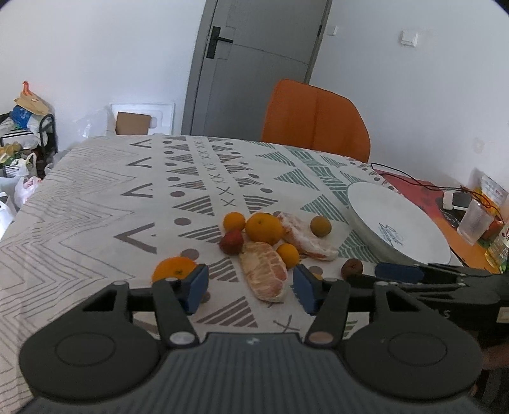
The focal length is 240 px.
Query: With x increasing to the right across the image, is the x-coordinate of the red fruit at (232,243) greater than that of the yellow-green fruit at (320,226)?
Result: no
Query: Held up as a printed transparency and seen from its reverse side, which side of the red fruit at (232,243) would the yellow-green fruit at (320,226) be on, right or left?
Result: left
